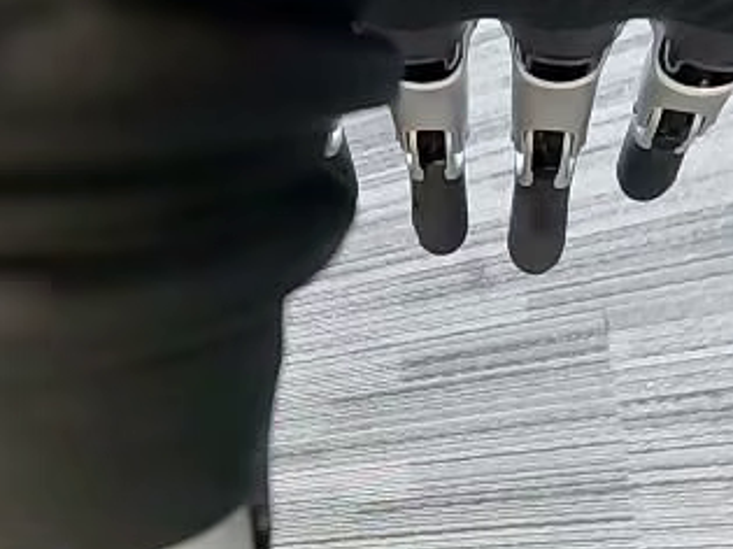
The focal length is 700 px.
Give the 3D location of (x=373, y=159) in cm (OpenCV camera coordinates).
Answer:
(0.9, -11.9, 73.3)

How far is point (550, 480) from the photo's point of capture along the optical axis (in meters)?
0.586

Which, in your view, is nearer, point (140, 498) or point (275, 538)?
point (140, 498)

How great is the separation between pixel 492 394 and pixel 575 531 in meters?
0.136

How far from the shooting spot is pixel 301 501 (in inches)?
28.56

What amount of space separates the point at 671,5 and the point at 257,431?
63 millimetres

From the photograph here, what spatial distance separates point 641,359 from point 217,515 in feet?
1.812

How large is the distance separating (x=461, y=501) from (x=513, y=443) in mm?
73

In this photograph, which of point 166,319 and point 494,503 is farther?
point 494,503

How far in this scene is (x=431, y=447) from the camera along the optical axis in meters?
0.652

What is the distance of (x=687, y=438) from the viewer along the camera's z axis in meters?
0.528

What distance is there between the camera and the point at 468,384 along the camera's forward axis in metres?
0.639

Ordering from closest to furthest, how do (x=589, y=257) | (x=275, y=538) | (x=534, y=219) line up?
1. (x=534, y=219)
2. (x=589, y=257)
3. (x=275, y=538)

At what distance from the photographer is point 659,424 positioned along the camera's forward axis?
1.777ft

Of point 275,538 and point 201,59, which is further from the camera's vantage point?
point 275,538

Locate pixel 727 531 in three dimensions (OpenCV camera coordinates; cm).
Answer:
(27.5, 19.8, 50.3)

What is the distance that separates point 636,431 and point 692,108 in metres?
0.477

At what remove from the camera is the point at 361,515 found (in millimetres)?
683

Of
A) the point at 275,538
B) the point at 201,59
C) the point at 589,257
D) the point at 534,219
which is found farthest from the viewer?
the point at 275,538

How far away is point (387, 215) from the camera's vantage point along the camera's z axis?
2.342ft

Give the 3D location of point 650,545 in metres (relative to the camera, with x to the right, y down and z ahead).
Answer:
(0.226, 0.217, 0.533)

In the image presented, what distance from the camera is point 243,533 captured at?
65mm
